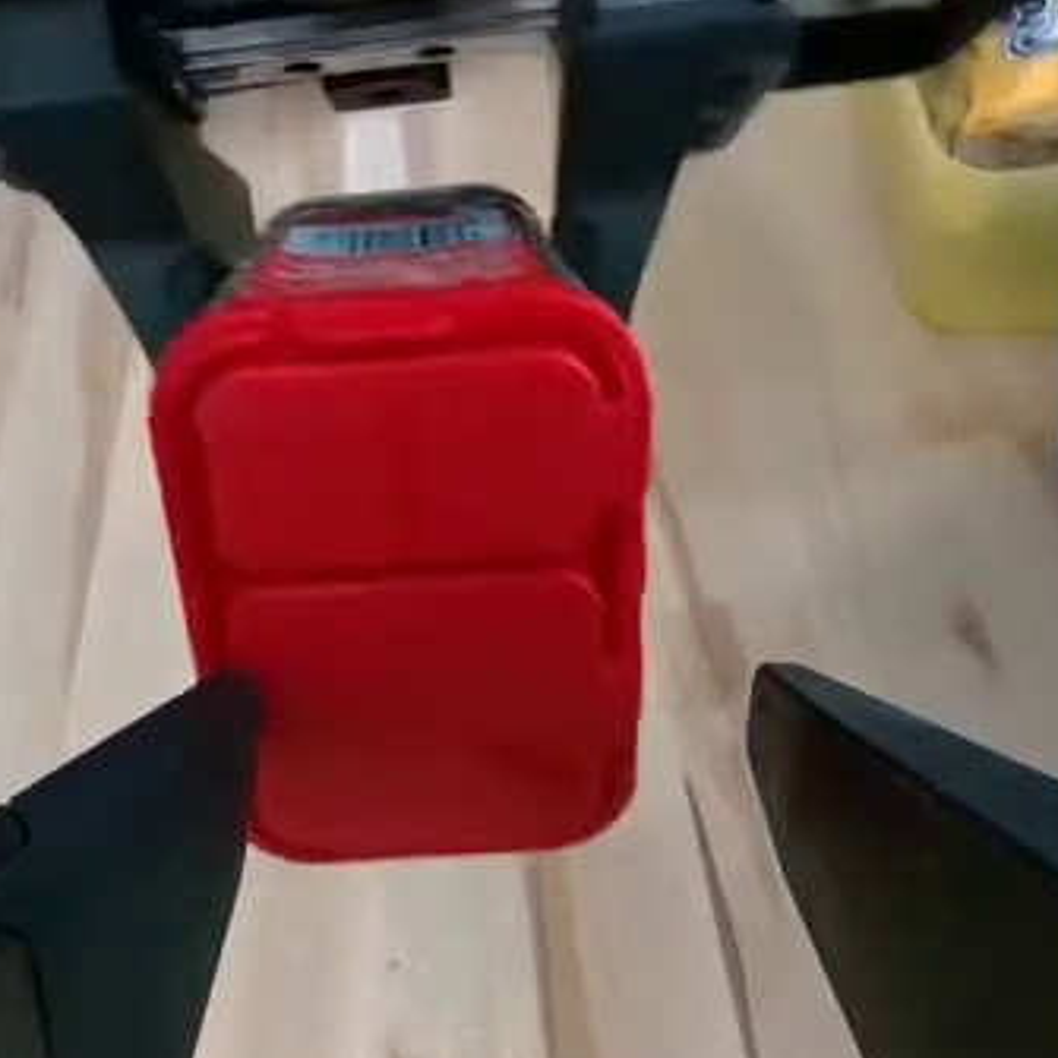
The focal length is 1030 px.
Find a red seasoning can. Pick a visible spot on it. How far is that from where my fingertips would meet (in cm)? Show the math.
Where the fingertips would meet: at (529, 728), depth ≈ 10.9 cm
Red seasoning can: at (405, 399), depth ≈ 9.9 cm
Ahead = object depth - fingertip depth = 9.9 - 10.9 = -1.0 cm
Right of the fingertips ≈ -1.3 cm
Down from the fingertips ≈ -3.3 cm
Straight-line distance = √(ahead² + right² + down²) = √((-1.0)² + (-1.3)² + (-3.3)²) = 3.7 cm
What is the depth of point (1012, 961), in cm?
6.8
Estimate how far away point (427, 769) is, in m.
0.12
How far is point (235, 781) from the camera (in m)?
0.10
